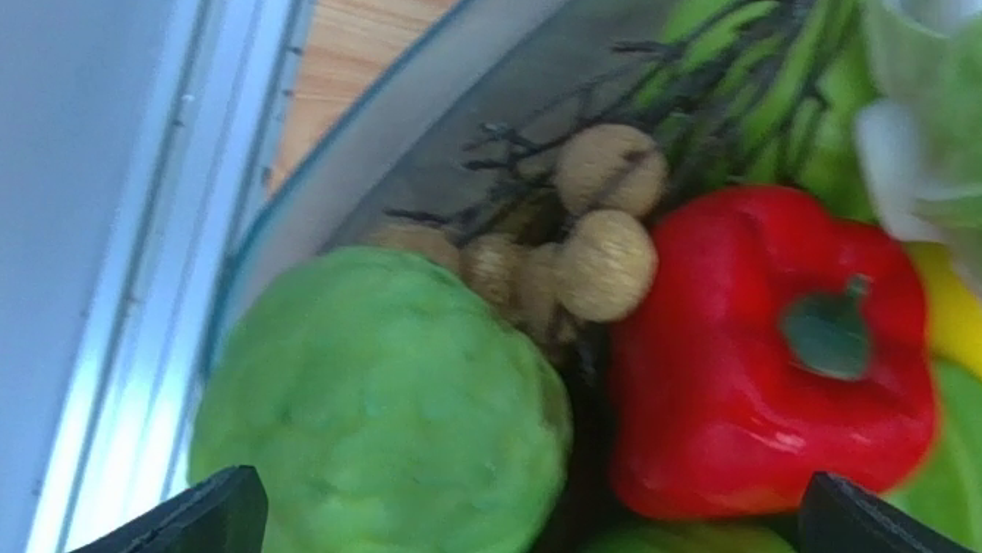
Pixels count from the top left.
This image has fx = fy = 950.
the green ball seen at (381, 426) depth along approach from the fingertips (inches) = 0.8
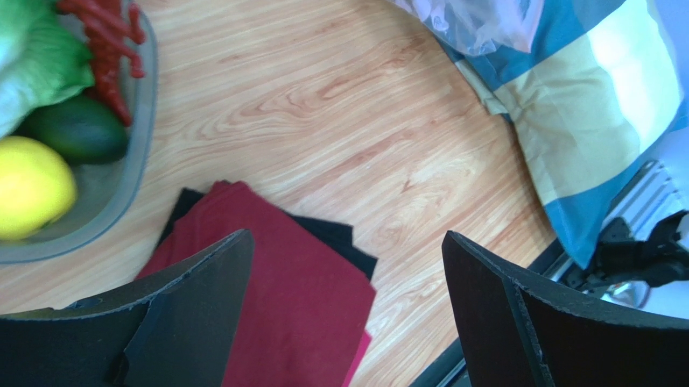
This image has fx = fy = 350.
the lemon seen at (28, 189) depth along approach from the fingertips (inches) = 3.4
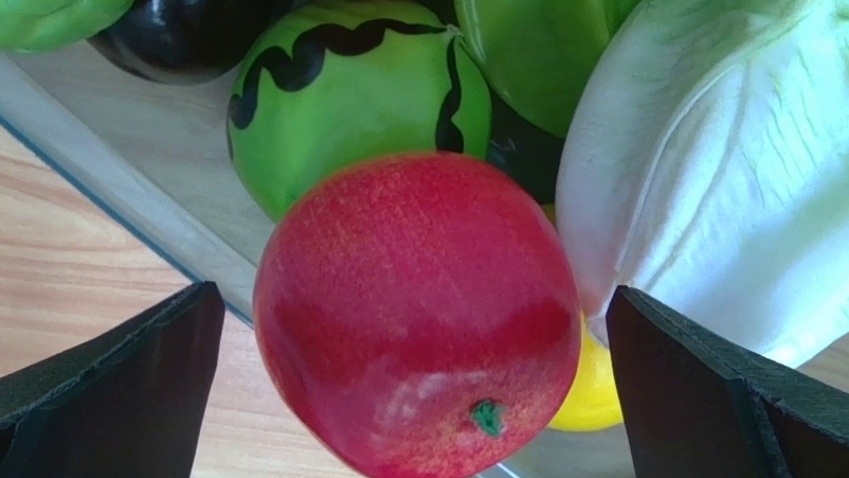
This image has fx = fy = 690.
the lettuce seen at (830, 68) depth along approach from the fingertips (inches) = 1.5
